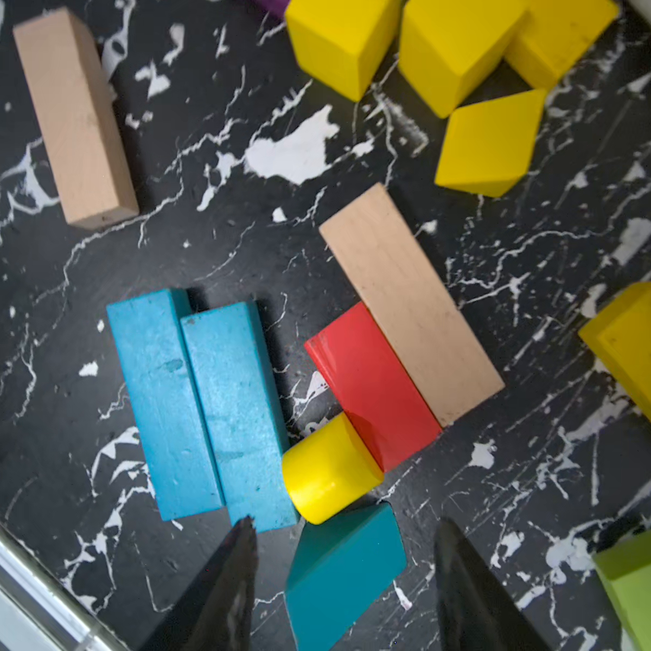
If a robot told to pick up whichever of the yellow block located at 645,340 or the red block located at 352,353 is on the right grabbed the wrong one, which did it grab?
the red block
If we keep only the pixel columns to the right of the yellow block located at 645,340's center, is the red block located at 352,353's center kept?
no
